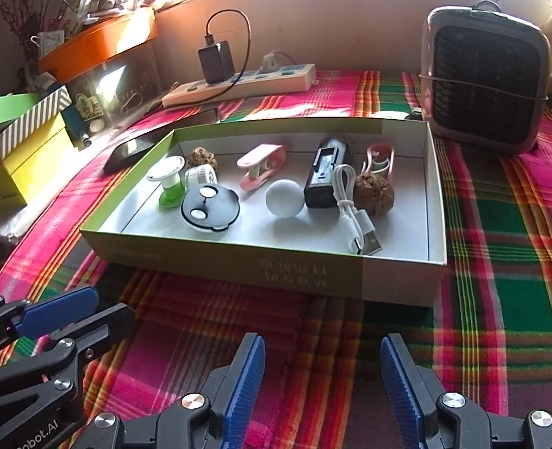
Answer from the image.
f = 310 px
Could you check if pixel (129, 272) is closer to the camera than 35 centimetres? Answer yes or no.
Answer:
Yes
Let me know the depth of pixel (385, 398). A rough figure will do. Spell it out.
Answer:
Eleven centimetres
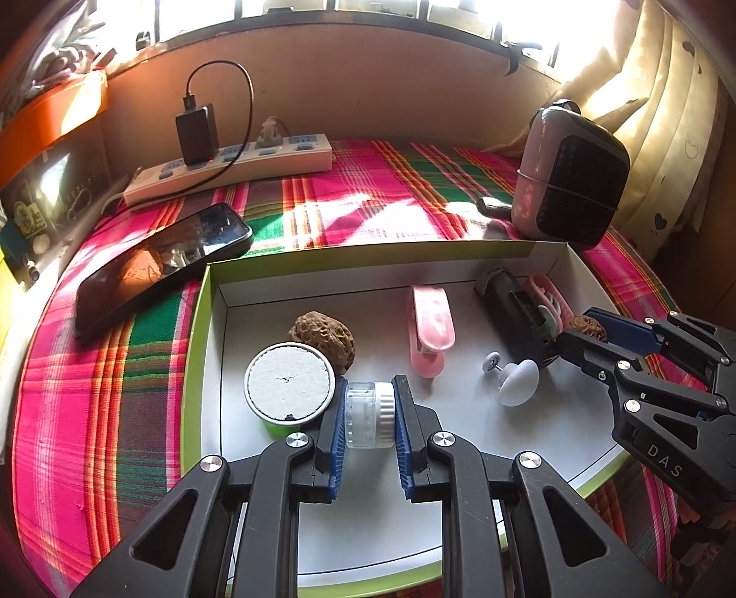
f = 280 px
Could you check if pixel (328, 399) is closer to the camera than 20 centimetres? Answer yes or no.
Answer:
Yes
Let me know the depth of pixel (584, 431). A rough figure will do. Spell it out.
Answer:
Twelve centimetres
